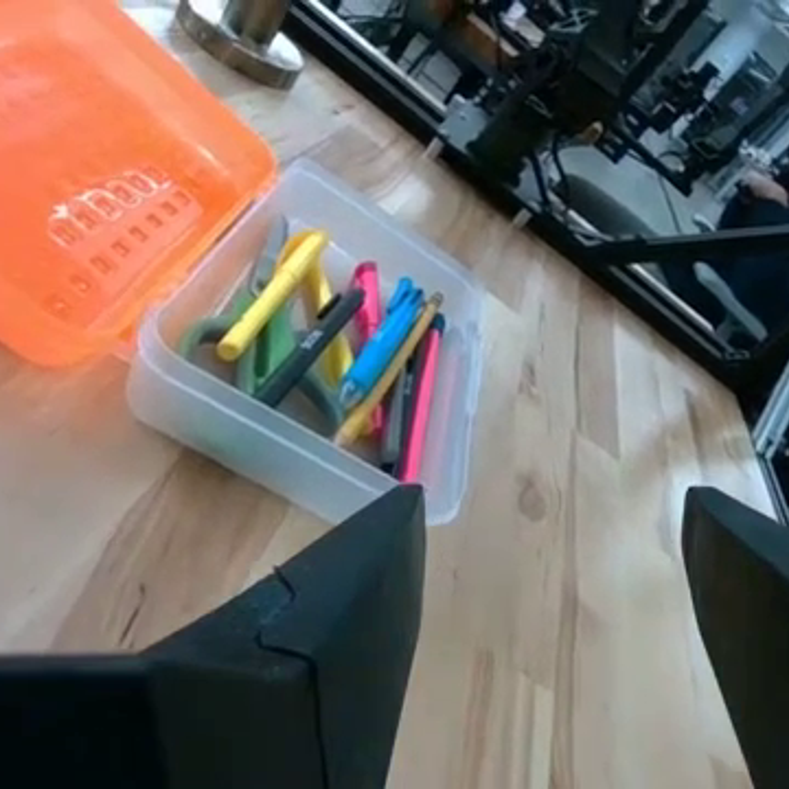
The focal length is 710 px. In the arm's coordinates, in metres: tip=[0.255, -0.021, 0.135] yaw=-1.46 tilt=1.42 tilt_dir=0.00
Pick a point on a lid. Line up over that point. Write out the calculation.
Lid: at (3, 163)
Going straight down, the gripper lands: below the picture
Gap right in the picture ≈ -0.174 m
Gap up in the picture ≈ 0.206 m
Picture right, in the arm's axes = (cos(yaw), sin(yaw)) = (cos(-1.46), sin(-1.46)) = (0.111, -0.994)
Picture up, in the arm's axes = (-sin(yaw), cos(yaw)) = (0.994, 0.111)
Move = gap right × picture right + gap up × picture up = -0.174 × (0.111, -0.994) + 0.206 × (0.994, 0.111) = (0.185, 0.196) m
Target = tip + move = (0.255, -0.021) + (0.185, 0.196) = (0.440, 0.175) m
Length of the move = √(0.185² + 0.196²) = 0.270 m
Lined up already (within 0.02 m)? 0.270 ≥ 0.02, so no
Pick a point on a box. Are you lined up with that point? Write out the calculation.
Box: at (314, 360)
Going straight down, the gripper lands: below the picture
Gap right in the picture ≈ -0.031 m
Gap up in the picture ≈ 0.186 m
Picture right, in the arm's axes = (cos(yaw), sin(yaw)) = (cos(-1.46), sin(-1.46)) = (0.111, -0.994)
Picture up, in the arm's axes = (-sin(yaw), cos(yaw)) = (0.994, 0.111)
Move = gap right × picture right + gap up × picture up = -0.031 × (0.111, -0.994) + 0.186 × (0.994, 0.111) = (0.181, 0.051) m
Target = tip + move = (0.255, -0.021) + (0.181, 0.051) = (0.436, 0.030) m
Length of the move = √(0.181² + 0.051²) = 0.188 m
Lined up (within 0.02 m)? 0.188 ≥ 0.02, so no
